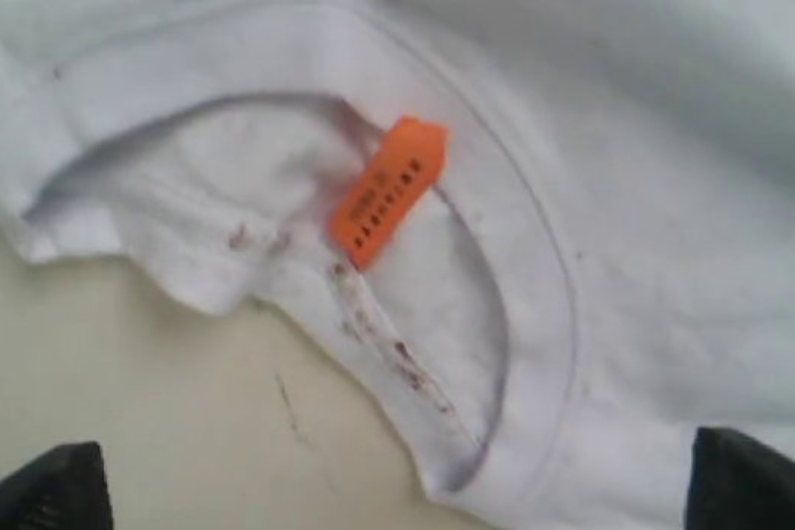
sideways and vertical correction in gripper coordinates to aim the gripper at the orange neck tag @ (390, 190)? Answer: left 0.1 cm, up 3.1 cm
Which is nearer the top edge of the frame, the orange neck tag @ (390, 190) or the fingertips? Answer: the orange neck tag @ (390, 190)
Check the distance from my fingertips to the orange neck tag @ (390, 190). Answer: roughly 8.6 cm
